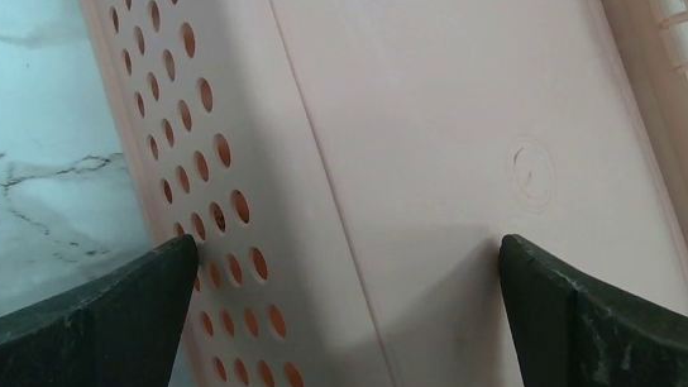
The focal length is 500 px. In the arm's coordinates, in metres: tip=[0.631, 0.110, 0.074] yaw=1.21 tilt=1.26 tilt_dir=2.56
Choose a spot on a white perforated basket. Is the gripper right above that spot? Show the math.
White perforated basket: pixel (367, 84)
Spot straight below the gripper: (350, 248)
Error right in the picture ≈ -0.014 m (measured parallel to the ground, though from here the point appears right of the landing spot)
Error up in the picture ≈ 0.035 m
Picture right, in the arm's axes = (cos(yaw), sin(yaw)) = (cos(1.21), sin(1.21)) = (0.353, 0.936)
Picture up, in the arm's axes = (-sin(yaw), cos(yaw)) = (-0.936, 0.353)
Move = error right × picture right + error up × picture up = -0.014 × (0.353, 0.936) + 0.035 × (-0.936, 0.353) = (-0.038, -0.001) m
Goal = tip + move = (0.631, 0.110) + (-0.038, -0.001) = (0.593, 0.109) m
Distance to move = √((-0.038)² + (-0.001)²) = 0.038 m
Lined up (within 0.02 m)? 0.038 ≥ 0.02, so no
